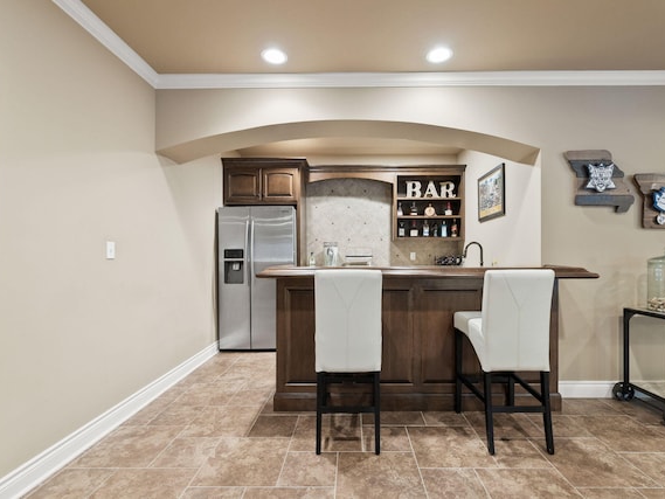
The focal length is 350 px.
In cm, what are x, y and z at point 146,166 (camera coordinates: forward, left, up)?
(287, 148, 66)

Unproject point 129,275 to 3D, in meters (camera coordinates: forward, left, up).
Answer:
(2.64, 1.49, -0.19)

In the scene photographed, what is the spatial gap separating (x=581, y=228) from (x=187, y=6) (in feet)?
10.5

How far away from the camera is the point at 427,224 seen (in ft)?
17.0

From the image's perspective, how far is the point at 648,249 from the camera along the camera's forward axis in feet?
9.07

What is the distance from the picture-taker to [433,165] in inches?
196

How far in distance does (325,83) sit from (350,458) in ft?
8.88

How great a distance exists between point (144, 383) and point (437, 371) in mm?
2277

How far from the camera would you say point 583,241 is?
9.14 ft

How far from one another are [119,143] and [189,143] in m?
0.57

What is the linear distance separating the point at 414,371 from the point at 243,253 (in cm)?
257

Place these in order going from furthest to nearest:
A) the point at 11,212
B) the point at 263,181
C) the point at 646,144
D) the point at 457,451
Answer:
the point at 263,181 → the point at 646,144 → the point at 457,451 → the point at 11,212

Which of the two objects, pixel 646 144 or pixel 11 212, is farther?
pixel 646 144

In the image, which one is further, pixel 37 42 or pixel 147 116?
pixel 147 116

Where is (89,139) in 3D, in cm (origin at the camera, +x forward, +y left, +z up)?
(226, 151, 69)

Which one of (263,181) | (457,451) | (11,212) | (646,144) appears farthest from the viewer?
(263,181)

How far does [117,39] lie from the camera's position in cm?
243

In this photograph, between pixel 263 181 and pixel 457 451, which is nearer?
pixel 457 451

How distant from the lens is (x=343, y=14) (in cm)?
212

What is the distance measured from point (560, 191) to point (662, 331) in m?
1.40

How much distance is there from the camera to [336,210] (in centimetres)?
529

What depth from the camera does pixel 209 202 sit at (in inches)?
166

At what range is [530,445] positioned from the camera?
2.11 m
